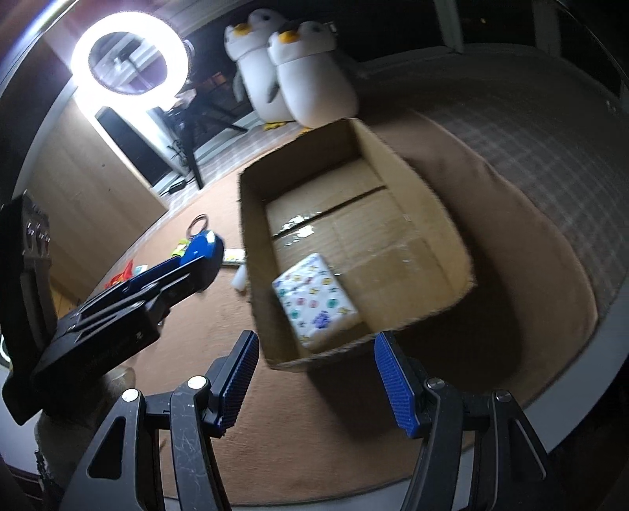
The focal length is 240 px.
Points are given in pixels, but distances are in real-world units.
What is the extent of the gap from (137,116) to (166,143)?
0.11m

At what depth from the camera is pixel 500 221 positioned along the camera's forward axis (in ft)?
0.66

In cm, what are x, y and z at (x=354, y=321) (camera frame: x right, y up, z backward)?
(3.3, -4.3, -20.0)

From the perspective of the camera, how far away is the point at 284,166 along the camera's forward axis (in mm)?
307

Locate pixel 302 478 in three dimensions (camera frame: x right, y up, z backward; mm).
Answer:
(-13, -199, -168)

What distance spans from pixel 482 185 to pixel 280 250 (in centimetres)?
26.3

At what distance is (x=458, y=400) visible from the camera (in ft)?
0.20

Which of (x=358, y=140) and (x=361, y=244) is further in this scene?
(x=358, y=140)

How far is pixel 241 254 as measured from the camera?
30.4 centimetres

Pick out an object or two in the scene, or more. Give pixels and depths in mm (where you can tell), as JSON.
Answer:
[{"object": "box", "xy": [393, 157], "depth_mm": 216}, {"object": "ring light", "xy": [130, 51]}, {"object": "patterned tissue pack", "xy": [315, 299], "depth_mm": 207}]

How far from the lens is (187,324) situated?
30.6cm

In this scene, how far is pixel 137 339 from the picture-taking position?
85 millimetres

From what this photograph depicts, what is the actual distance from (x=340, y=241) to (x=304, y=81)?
0.26 meters

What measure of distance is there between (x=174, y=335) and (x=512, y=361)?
415 mm

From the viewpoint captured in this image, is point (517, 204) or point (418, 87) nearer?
point (517, 204)

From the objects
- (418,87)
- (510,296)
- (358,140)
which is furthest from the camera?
(418,87)

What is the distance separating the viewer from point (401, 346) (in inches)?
7.73

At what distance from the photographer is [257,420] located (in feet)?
0.70
